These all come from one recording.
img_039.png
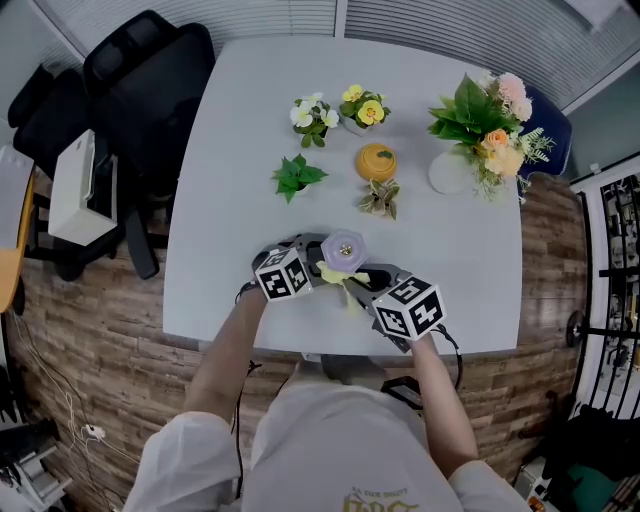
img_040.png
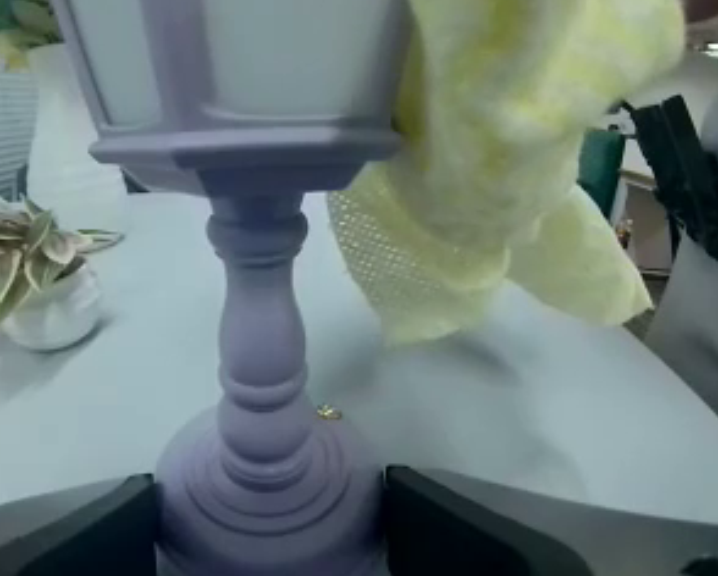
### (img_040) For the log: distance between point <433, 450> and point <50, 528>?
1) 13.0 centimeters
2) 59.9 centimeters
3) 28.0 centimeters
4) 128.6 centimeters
1

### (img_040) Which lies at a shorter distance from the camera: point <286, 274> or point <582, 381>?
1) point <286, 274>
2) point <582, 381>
1

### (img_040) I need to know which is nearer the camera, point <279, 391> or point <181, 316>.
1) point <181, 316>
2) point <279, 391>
2

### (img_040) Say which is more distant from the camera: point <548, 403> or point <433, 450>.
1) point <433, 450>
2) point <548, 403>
2

